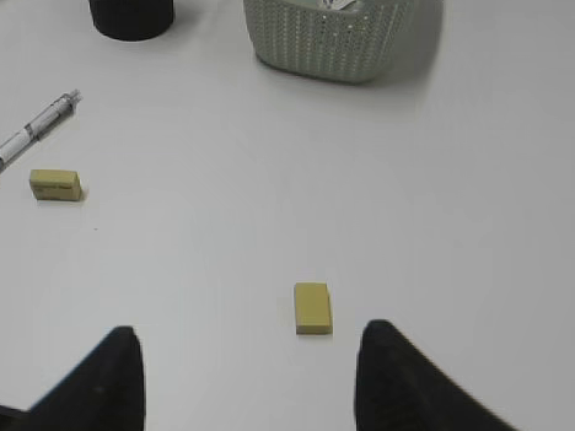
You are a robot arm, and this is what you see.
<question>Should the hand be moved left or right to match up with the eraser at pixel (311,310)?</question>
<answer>Right for the eraser at pixel (311,310).</answer>
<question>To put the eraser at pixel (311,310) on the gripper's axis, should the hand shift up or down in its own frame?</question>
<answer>Shift down.</answer>
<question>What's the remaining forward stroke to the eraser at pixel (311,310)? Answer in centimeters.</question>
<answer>That'd be 22.6 cm.</answer>
